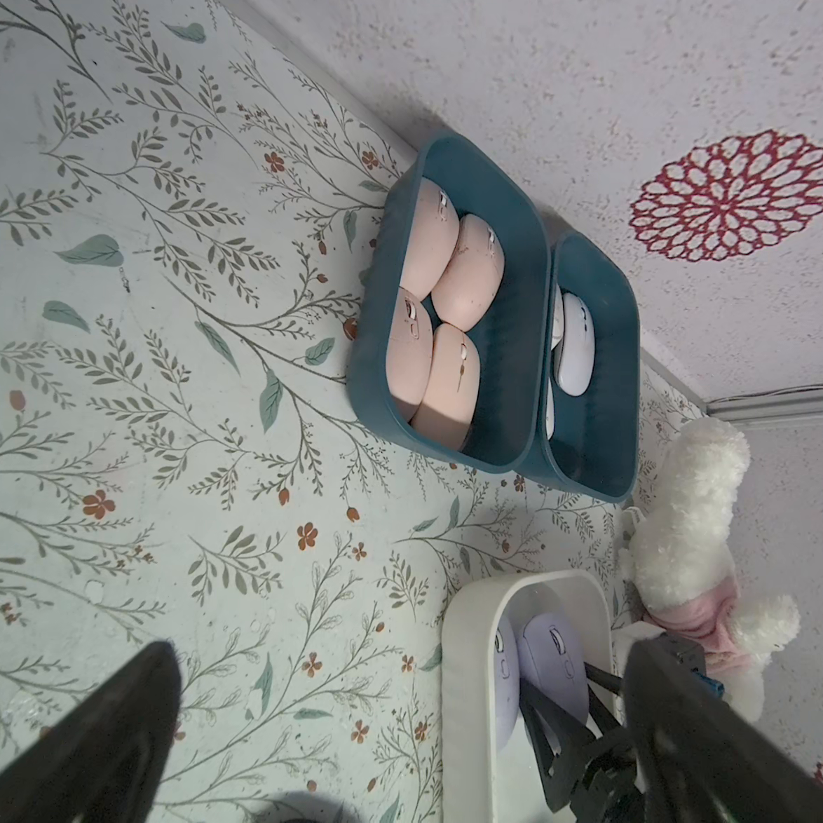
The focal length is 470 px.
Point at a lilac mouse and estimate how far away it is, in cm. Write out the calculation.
Position in the image: (550, 643)
Edge pixels: (520, 673), (584, 664)
Size in the image = √((584 − 520)² + (673 − 664)²) = 65 px
Actual size ≈ 5.4 cm
Distance = focal length × actual size / size in the image = 470 × 5.4 / 65 = 39.0 cm
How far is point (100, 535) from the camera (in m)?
0.252
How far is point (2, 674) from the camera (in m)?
0.222
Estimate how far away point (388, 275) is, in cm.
34.8
